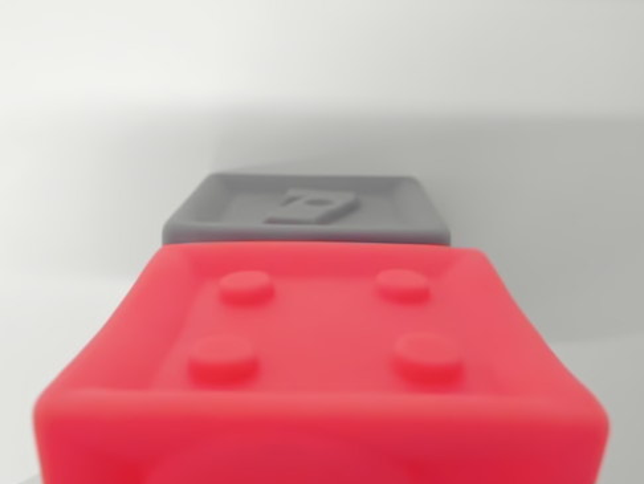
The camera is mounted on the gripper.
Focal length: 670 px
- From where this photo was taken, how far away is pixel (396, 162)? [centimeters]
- About 17.3 cm.
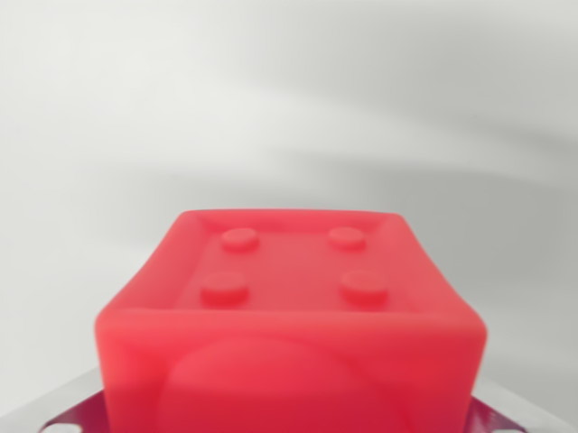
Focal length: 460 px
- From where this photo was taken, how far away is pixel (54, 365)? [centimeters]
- About 24.0 cm.
